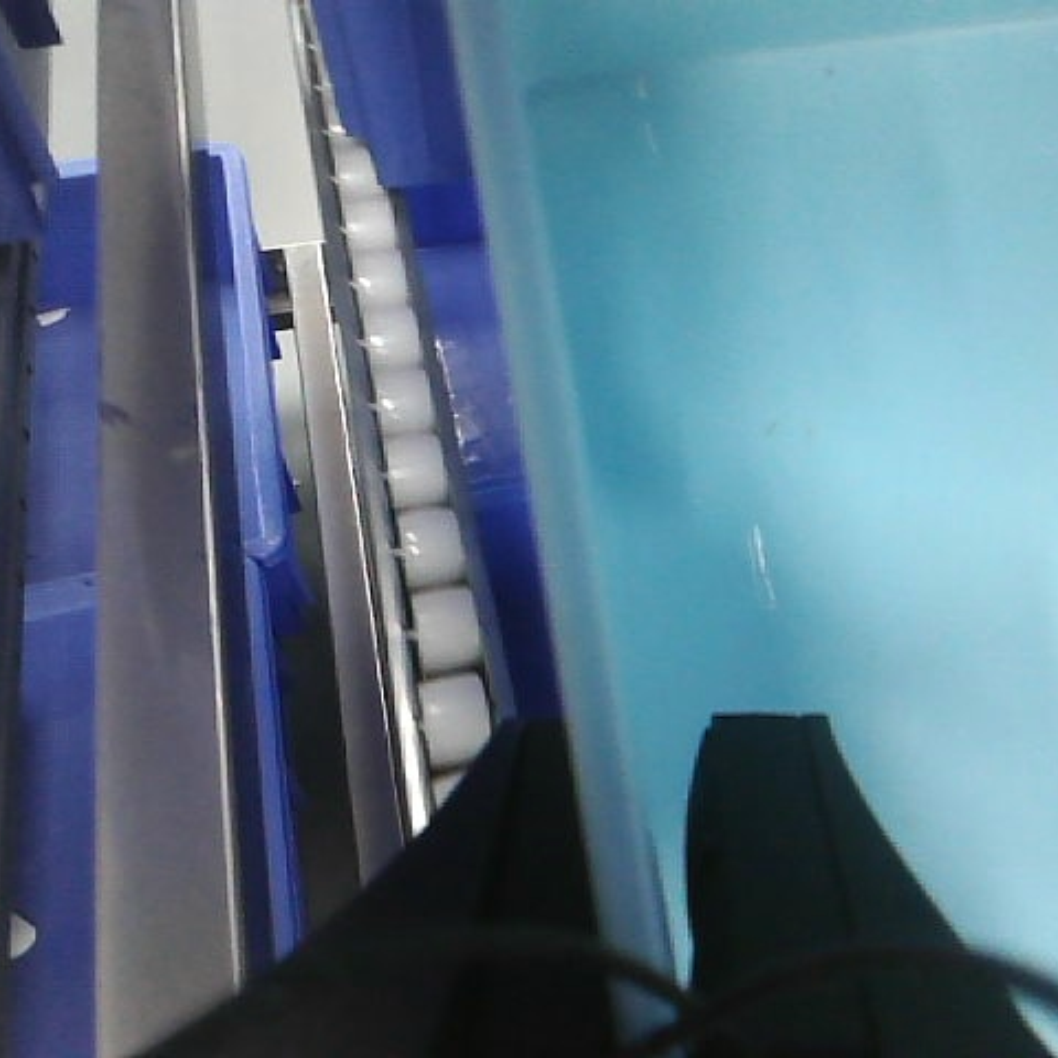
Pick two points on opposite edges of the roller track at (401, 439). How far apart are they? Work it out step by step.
Physical size: about 2.2 cm
Endpoints: (381, 443), (440, 434)
Size in pixels = sqrt((440 - 381)^2 + (443 - 434)^2) = 60 px
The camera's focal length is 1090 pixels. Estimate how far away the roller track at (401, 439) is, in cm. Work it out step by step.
Distance from the camera = focal length * physical size / size in pixels = 1090 * 2.2 / 60 = 40.0 cm
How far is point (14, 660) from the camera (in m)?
0.386
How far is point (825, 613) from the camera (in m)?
0.189
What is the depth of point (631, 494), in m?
0.194
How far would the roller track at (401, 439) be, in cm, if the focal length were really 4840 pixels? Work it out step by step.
Distance from the camera = focal length * physical size / size in pixels = 4840 * 2.2 / 60 = 177.5 cm
